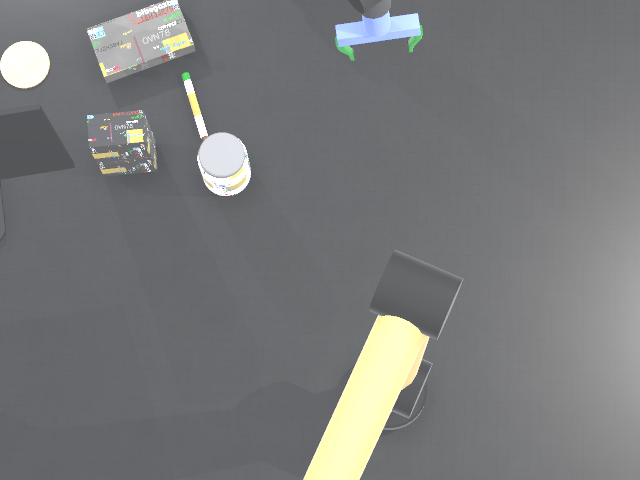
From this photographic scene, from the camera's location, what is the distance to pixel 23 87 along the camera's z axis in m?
2.988

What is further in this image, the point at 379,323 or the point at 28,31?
the point at 28,31

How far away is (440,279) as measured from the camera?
234.4 centimetres

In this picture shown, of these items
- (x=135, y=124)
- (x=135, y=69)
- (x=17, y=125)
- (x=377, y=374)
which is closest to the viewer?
(x=377, y=374)

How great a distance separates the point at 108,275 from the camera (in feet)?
9.529

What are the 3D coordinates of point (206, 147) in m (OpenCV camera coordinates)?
(-0.196, -0.160, 2.830)

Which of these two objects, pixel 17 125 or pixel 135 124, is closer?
pixel 17 125

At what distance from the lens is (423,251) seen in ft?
9.522

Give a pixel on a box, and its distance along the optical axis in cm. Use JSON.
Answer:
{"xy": [122, 143], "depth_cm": 277.6}

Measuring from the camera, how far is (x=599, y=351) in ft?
9.360

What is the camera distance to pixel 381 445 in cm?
282.2

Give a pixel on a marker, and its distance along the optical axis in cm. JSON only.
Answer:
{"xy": [194, 106], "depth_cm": 296.2}

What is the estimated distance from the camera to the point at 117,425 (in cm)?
284.0

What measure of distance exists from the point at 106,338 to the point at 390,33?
2.462 ft

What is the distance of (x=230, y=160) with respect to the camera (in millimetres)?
2824

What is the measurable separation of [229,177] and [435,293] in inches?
24.53

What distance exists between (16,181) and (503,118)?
884mm

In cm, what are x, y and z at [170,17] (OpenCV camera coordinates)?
(-27.2, -40.4, 298.0)

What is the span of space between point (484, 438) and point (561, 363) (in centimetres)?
18.9
